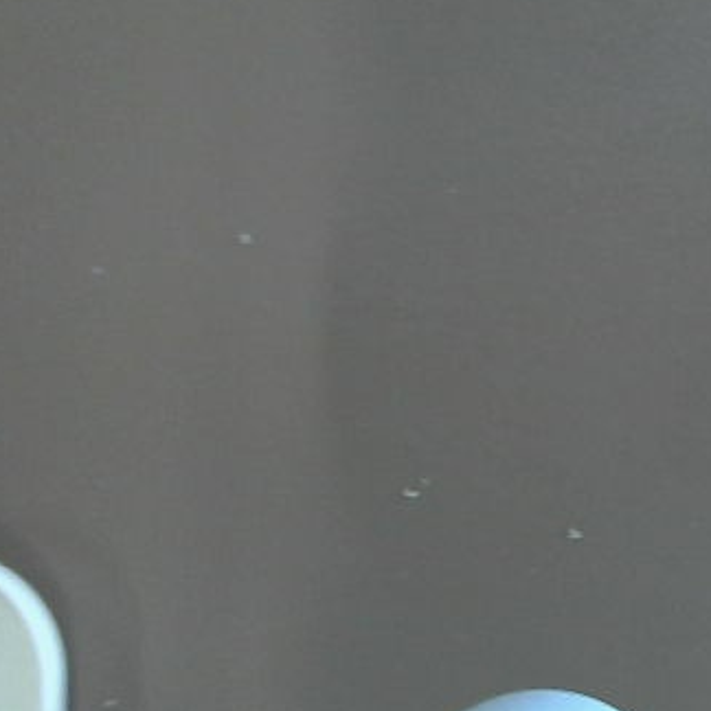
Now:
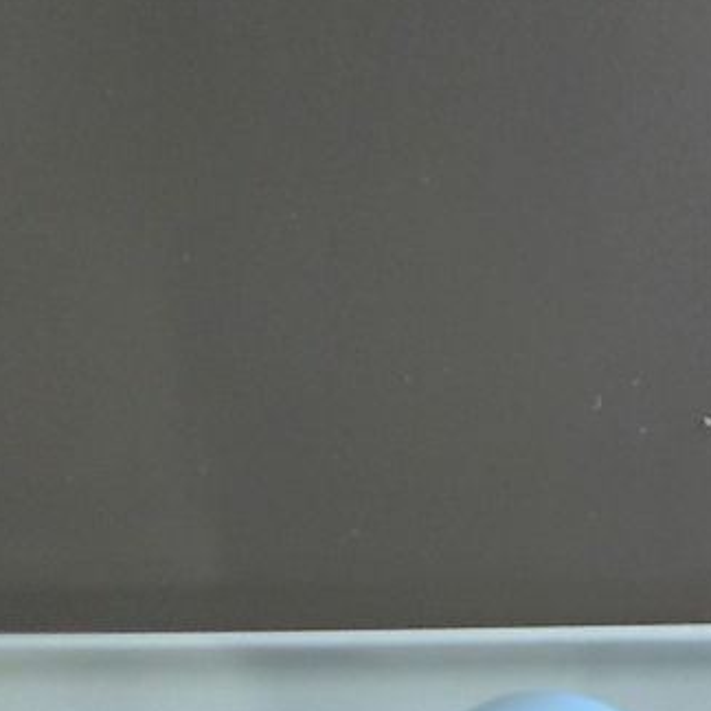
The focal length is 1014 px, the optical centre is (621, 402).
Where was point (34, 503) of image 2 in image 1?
out of view
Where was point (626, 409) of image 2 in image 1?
out of view
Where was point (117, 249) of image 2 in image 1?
out of view
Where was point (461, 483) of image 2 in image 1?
out of view
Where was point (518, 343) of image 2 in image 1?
out of view
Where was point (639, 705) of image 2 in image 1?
out of view
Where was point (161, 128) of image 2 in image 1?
out of view
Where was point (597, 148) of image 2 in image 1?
out of view
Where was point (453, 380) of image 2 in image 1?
out of view
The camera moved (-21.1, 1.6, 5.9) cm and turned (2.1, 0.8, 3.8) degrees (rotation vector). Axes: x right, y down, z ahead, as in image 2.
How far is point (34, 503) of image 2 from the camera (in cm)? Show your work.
Same point in image 1: out of view, so can't triangulate
Depth ≈ 23.9 cm
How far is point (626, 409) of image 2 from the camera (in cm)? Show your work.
Same point in image 1: out of view, so can't triangulate
Depth ≈ 22.9 cm
